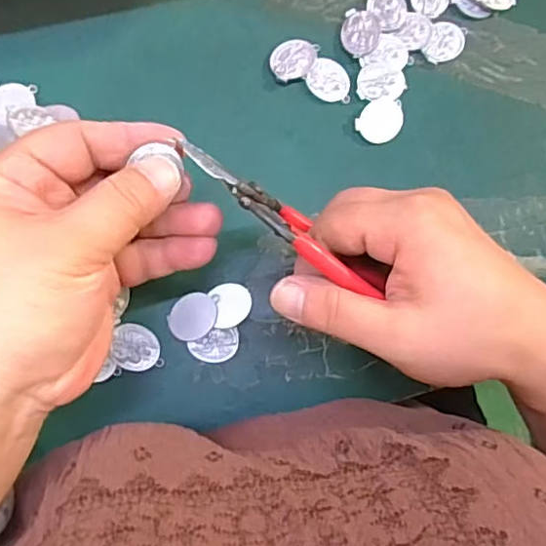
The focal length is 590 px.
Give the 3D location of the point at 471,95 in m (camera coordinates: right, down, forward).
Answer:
(0.110, -0.098, 0.326)

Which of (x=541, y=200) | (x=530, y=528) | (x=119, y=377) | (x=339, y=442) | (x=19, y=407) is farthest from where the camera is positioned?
(x=541, y=200)

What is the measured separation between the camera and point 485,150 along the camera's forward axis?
1.053 feet

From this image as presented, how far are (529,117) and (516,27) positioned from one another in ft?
0.173

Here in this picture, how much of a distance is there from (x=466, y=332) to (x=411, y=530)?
7.3 cm

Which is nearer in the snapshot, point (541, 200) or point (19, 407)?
point (19, 407)

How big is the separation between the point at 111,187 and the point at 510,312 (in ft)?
0.498

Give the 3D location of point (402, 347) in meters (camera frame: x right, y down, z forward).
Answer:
(0.048, 0.028, 0.217)

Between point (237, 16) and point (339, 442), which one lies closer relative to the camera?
point (339, 442)

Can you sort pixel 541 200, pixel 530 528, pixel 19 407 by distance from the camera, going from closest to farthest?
pixel 530 528
pixel 19 407
pixel 541 200

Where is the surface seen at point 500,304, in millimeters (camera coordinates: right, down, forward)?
(85, 12, 216)

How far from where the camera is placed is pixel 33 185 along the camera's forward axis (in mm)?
212

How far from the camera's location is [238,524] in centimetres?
19.1

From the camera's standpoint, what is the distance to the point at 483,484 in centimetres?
18.9

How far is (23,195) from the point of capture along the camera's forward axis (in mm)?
208

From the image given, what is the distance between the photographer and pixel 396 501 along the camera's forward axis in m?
0.190

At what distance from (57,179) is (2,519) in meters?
0.126

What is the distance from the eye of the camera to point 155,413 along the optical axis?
29.0 centimetres

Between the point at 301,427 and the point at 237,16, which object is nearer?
the point at 301,427

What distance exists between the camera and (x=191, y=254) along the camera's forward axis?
24.0 cm

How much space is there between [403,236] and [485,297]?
38 mm

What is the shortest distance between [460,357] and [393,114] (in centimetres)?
15.5

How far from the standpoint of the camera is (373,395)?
29.7 centimetres
